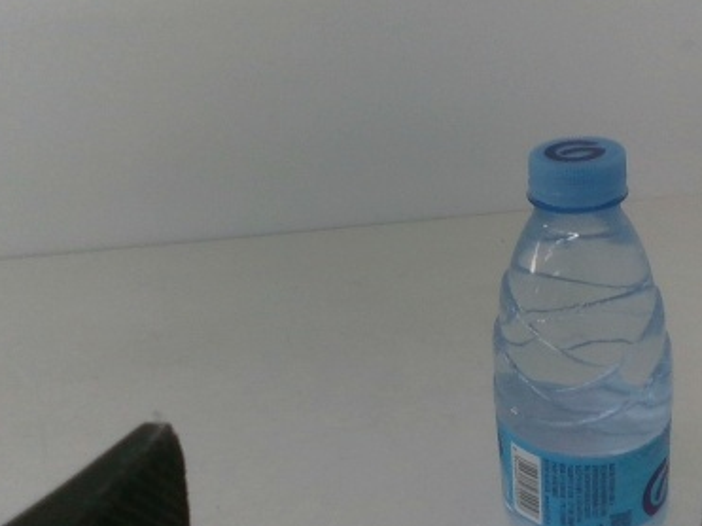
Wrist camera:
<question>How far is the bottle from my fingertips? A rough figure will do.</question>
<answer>0.17 m</answer>
